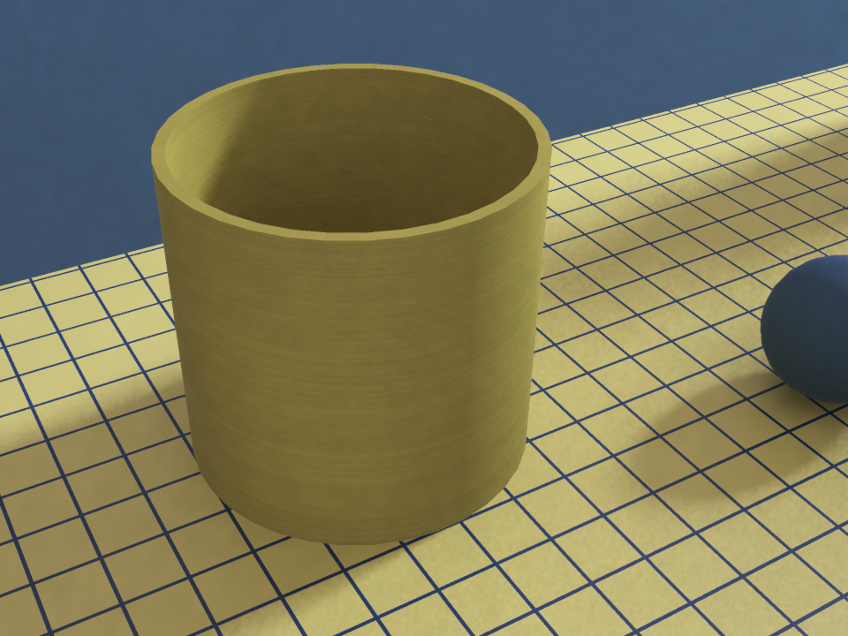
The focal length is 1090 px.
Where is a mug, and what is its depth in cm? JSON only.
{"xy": [354, 327], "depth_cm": 21.7}
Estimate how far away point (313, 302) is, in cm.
21.4
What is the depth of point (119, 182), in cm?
71.8
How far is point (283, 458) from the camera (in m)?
0.241
